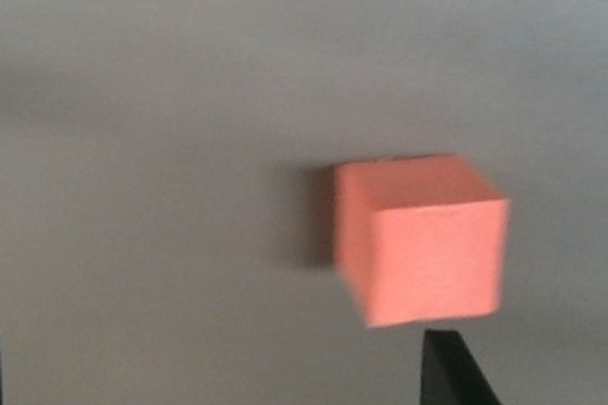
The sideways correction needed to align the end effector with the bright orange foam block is 83 mm to the right.
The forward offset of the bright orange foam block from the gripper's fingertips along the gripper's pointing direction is 152 mm.
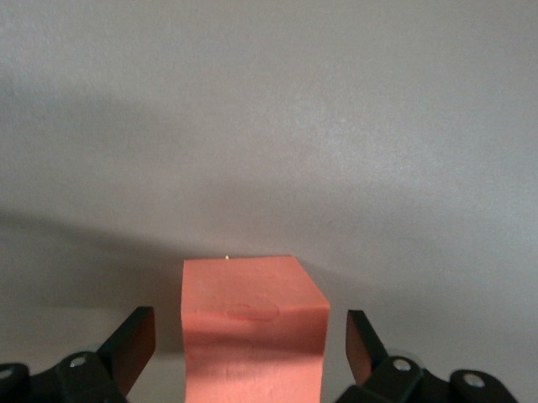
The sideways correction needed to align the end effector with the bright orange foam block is 4 mm to the right.
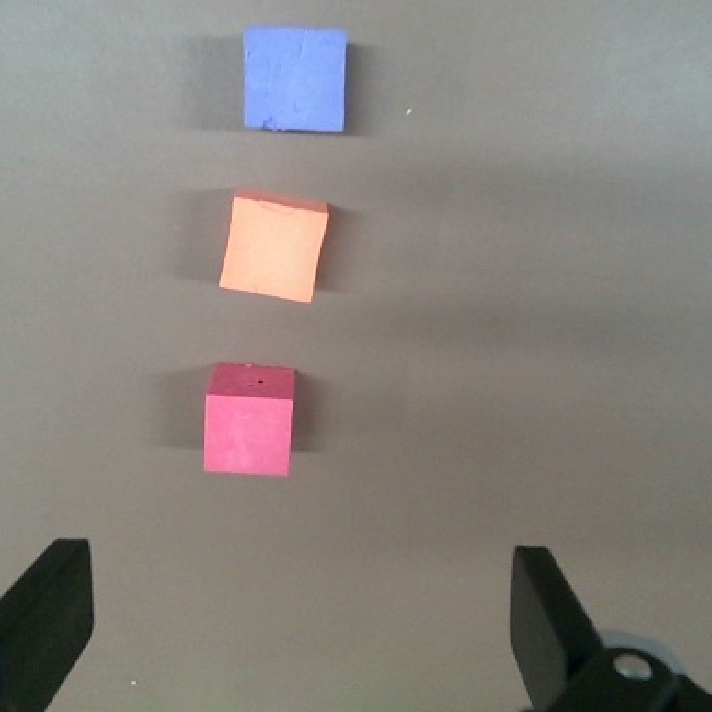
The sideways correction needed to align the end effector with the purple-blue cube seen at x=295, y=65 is 22 mm to the left.
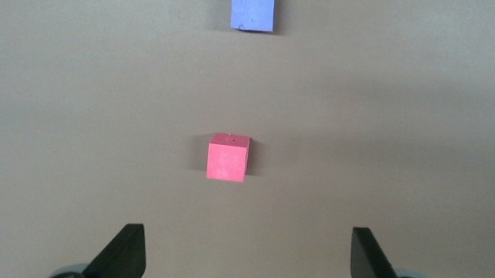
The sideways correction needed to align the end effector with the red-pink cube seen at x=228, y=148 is 57 mm to the left.
